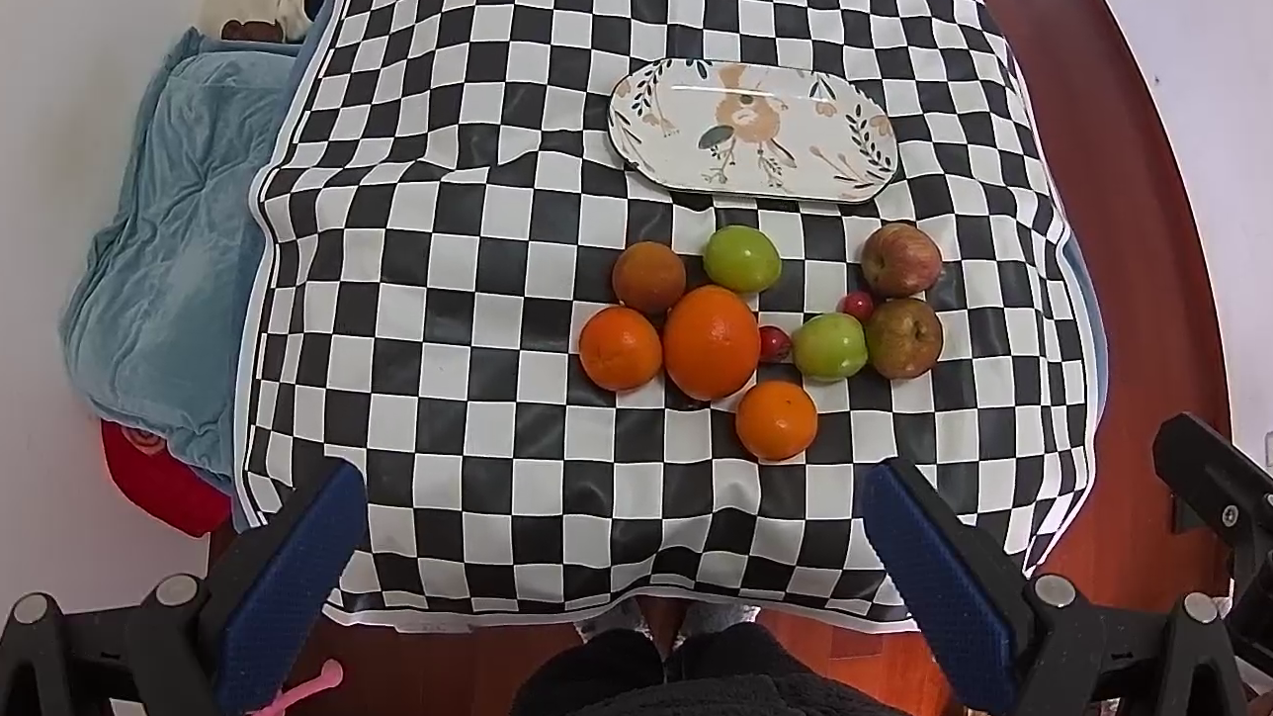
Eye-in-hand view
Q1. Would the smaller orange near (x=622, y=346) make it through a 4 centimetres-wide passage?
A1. Nope

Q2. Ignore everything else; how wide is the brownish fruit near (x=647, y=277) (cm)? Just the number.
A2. 5.8

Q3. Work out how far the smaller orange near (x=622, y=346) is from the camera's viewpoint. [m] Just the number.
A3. 0.450

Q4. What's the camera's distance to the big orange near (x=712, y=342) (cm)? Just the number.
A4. 44.6

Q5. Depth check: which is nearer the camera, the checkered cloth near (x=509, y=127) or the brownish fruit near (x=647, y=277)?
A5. brownish fruit

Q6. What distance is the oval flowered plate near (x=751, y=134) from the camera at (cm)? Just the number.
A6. 55.9

